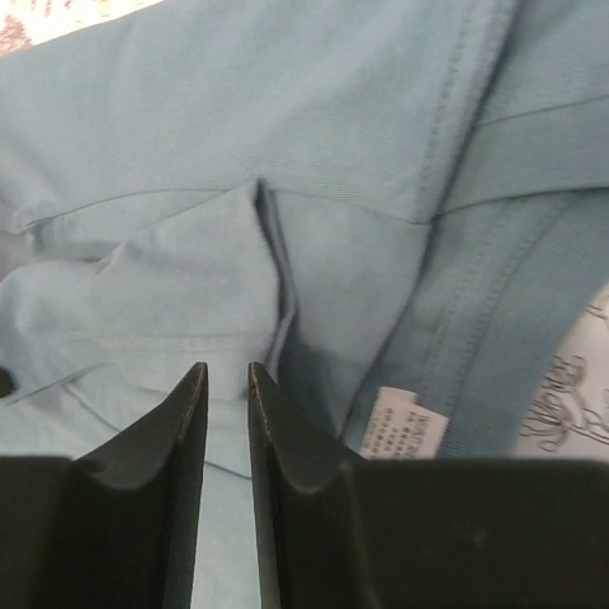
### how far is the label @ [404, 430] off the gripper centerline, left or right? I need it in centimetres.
right 5.5

